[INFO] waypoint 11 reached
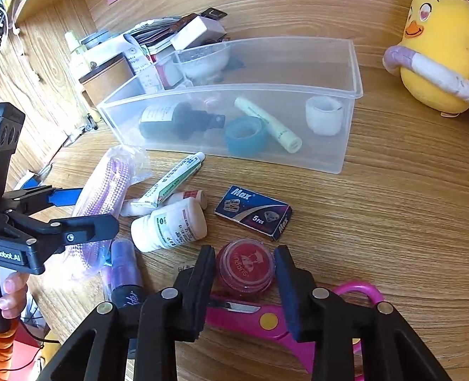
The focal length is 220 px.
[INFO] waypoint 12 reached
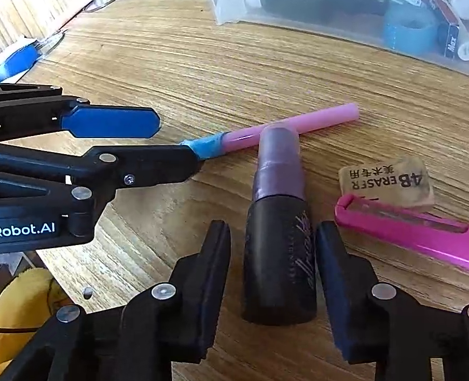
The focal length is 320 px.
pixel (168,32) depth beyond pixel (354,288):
0.195 meters
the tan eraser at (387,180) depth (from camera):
0.124 meters
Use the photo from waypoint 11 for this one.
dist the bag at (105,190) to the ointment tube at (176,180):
0.059 meters
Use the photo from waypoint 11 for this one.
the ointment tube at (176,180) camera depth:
0.169 meters
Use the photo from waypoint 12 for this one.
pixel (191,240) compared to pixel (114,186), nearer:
pixel (114,186)
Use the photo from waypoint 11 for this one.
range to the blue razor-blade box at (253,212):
0.149 meters
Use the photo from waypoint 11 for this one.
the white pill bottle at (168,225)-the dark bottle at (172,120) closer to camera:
the white pill bottle
